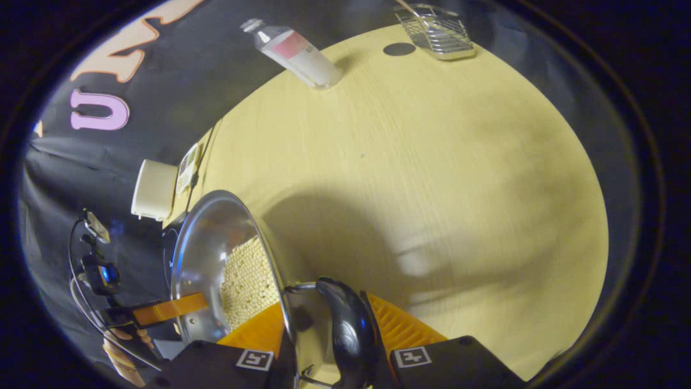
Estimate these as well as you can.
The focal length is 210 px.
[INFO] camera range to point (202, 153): 52.3 cm
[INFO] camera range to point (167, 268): 40.4 cm
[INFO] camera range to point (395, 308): 11.0 cm
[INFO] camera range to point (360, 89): 27.7 cm
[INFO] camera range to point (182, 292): 21.3 cm
